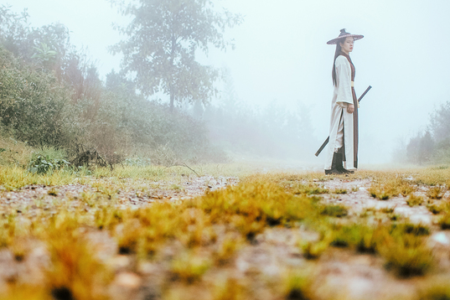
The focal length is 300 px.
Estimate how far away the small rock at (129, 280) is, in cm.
139.6
